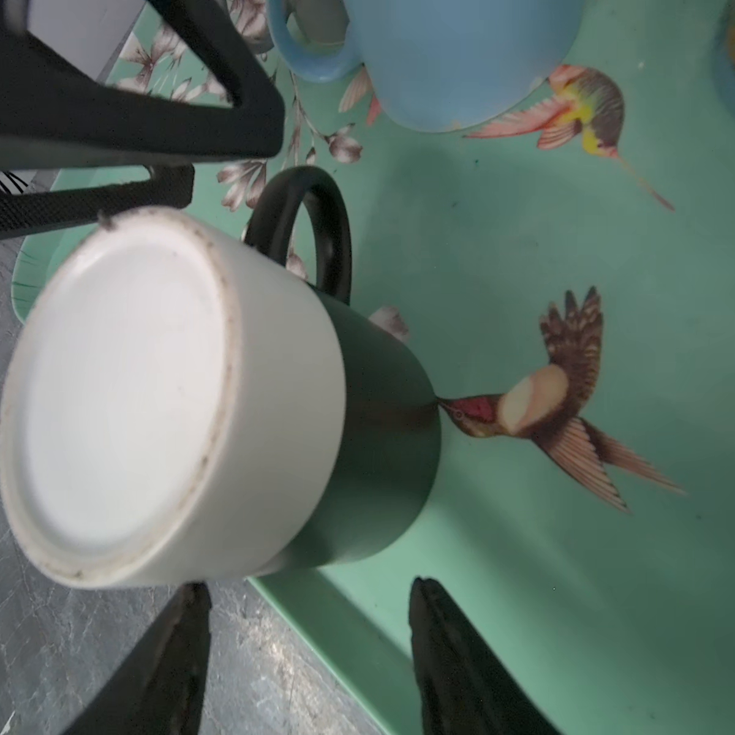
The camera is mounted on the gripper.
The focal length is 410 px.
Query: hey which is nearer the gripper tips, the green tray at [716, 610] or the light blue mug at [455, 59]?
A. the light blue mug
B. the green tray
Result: B
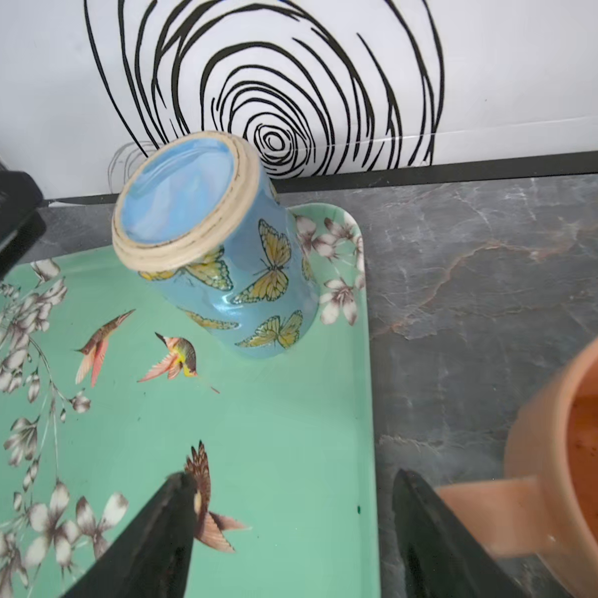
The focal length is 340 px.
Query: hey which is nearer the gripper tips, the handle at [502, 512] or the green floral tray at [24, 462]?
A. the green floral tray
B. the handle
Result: B
